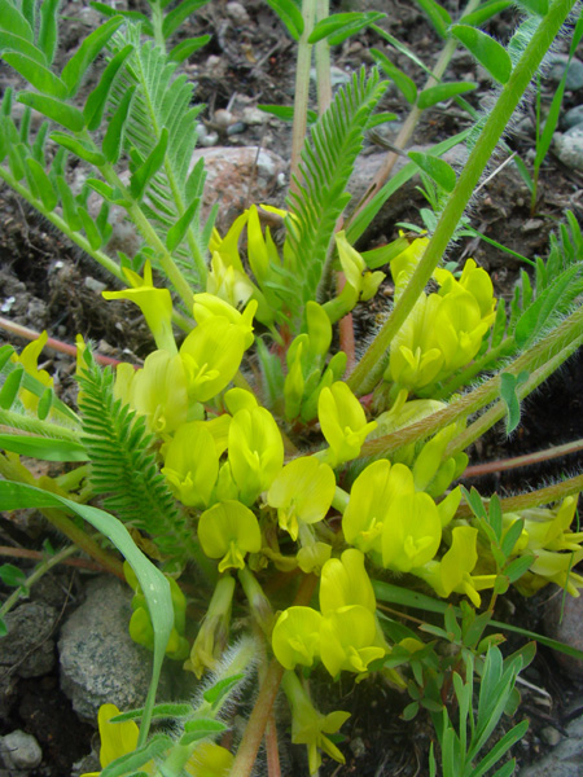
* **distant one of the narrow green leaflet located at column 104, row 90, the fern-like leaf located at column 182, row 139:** the fern-like leaf
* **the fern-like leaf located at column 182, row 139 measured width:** 2.4 cm
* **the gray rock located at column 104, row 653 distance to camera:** 35.7 cm
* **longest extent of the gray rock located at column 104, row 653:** 4.7 cm
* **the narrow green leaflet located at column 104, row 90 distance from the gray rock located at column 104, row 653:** 17.8 cm
